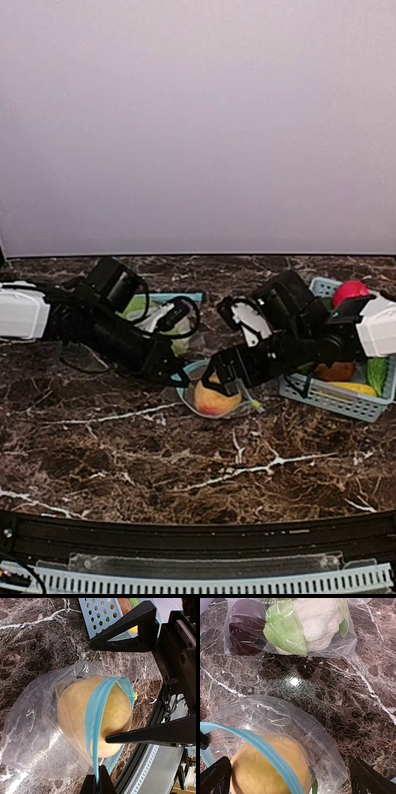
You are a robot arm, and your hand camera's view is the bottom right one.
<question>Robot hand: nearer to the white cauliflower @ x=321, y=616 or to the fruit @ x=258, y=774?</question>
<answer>Nearer: the fruit</answer>
